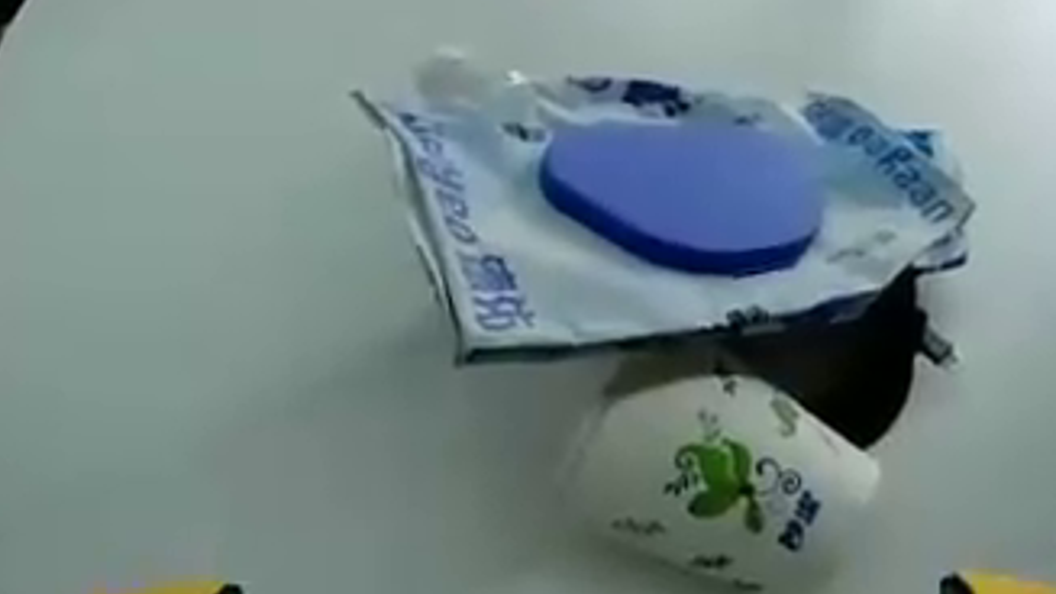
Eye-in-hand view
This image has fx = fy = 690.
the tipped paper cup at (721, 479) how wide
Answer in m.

0.059 metres

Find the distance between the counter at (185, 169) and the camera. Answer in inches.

13.1 inches

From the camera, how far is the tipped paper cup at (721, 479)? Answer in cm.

17.9 centimetres

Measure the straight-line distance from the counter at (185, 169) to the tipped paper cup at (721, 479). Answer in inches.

12.9 inches

